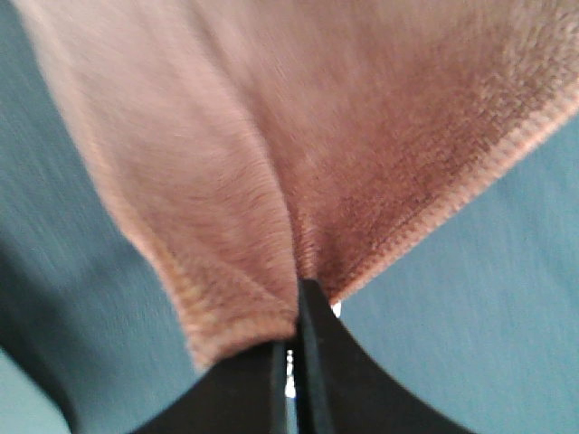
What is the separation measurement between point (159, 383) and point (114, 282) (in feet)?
0.20

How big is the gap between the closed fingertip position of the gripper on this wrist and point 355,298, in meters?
0.10

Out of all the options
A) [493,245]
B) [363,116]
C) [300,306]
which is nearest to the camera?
[300,306]

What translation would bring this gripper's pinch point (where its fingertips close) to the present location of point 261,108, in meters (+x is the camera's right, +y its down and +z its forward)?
(-0.011, -0.068, 0.059)

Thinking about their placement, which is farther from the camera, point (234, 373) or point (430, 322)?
point (430, 322)

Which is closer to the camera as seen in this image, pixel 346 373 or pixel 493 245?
pixel 346 373

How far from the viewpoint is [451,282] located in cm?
20.9

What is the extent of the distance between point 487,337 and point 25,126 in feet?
0.77

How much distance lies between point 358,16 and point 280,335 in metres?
0.13

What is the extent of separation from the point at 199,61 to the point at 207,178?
0.153ft

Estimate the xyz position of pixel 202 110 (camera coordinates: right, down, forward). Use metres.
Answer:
(-0.035, -0.035, 0.182)

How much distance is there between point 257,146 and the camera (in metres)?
0.18

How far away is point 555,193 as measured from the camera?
0.632ft

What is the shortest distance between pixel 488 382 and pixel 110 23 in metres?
0.24

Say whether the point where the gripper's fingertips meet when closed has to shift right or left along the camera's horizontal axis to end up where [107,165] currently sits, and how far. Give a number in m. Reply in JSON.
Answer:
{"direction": "left", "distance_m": 0.076}

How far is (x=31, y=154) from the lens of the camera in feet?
0.65

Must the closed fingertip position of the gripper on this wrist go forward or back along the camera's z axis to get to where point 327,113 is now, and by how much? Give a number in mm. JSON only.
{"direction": "forward", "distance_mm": 56}

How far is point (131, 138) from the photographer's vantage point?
0.19 m

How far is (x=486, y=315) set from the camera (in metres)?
0.21

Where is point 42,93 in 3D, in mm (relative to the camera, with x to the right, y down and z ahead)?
(-103, -43, 189)

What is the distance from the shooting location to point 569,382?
0.23 meters

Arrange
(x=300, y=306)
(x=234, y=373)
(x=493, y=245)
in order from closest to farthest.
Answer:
(x=234, y=373) → (x=300, y=306) → (x=493, y=245)

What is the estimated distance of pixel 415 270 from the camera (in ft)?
0.68

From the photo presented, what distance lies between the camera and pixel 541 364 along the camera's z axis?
0.22 m

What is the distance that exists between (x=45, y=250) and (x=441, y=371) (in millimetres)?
202

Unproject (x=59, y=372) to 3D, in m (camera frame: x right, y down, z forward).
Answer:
(-0.120, 0.092, 0.236)

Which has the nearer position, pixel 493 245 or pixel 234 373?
pixel 234 373
